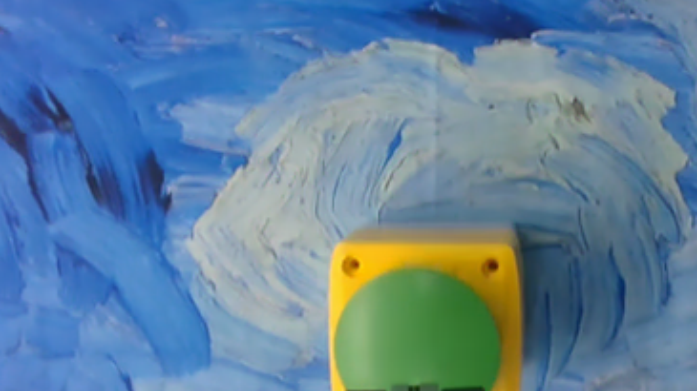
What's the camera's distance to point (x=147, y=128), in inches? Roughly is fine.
16 in
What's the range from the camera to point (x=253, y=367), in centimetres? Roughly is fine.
40 cm
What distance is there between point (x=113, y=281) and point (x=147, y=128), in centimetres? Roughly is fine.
7 cm
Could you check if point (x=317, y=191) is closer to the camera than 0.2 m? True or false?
false
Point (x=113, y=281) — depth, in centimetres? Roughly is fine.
41 cm
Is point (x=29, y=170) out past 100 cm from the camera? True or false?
false
